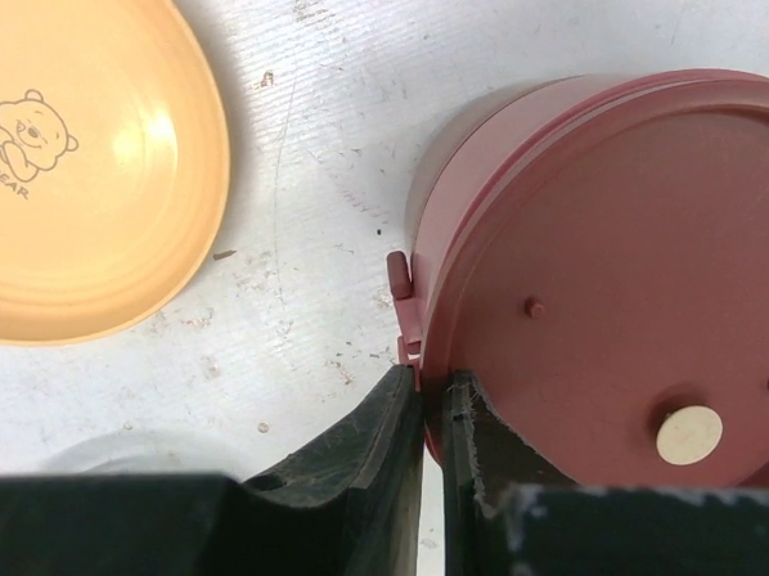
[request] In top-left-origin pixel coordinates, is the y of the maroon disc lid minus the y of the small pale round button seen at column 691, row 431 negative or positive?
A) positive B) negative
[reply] B)
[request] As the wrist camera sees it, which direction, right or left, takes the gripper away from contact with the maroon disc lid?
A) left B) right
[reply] A)
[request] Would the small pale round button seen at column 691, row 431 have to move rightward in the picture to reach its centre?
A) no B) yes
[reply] A)
